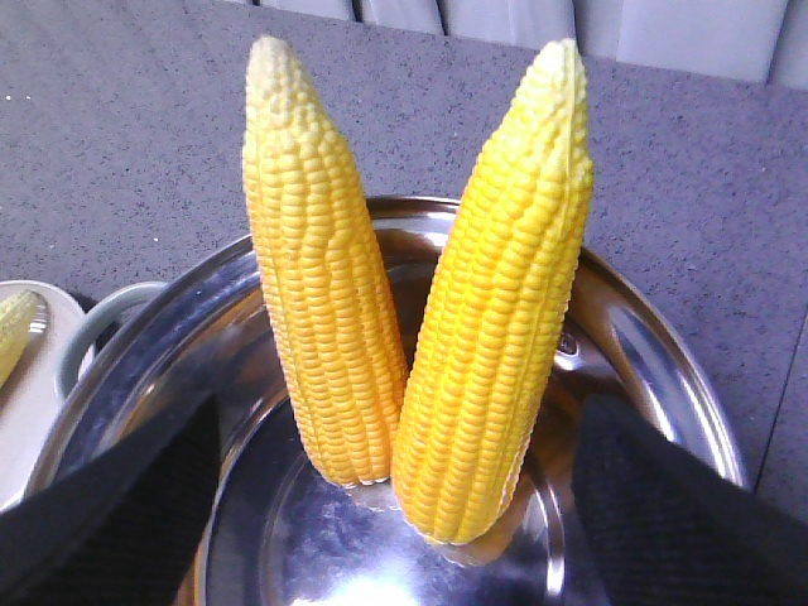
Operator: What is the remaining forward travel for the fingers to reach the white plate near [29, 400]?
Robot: 26.4cm
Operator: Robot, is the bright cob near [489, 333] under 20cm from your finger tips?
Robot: Yep
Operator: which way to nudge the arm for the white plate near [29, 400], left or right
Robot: Left
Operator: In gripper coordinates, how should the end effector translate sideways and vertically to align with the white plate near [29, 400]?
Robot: 24.7cm left, 15.3cm down
